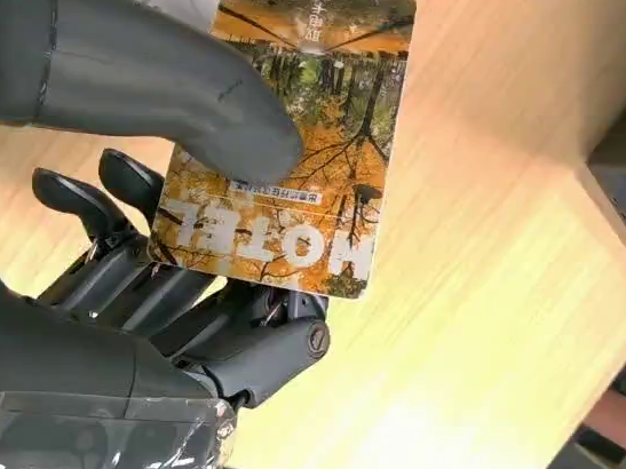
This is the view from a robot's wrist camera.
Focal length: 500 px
Prompt: checking depth order, the surface at column 516, row 365 or the surface at column 472, row 224 nearer the camera?
Response: the surface at column 472, row 224

Prompt: Please determine how far apart the surface at column 7, row 224 and the surface at column 516, row 365 are.
Response: roughly 38.2 centimeters

Prompt: What's the z-distance of the surface at column 593, row 222 from the camera?
Response: roughly 39.9 centimeters

